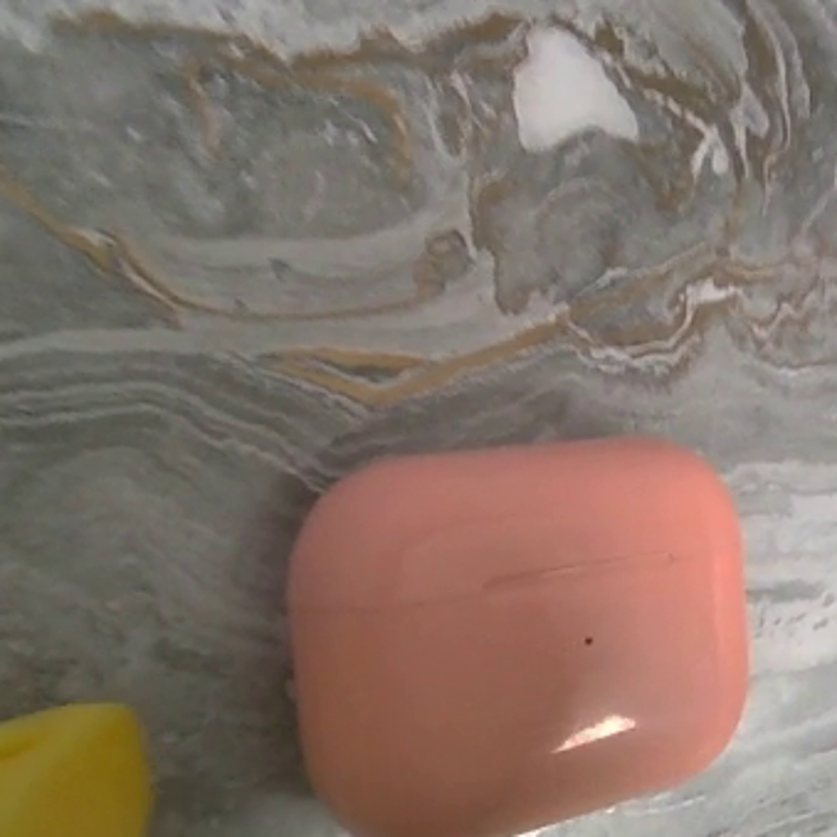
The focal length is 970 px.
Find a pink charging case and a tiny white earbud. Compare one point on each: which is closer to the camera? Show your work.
Pink charging case: at (519, 645), depth ≈ 10.5 cm
Tiny white earbud: at (569, 92), depth ≈ 14.1 cm
Compare the depths: 10.5 < 14.1
Closer to the camera: pink charging case
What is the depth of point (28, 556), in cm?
10.1
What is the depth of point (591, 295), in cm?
14.0
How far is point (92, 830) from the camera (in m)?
0.08
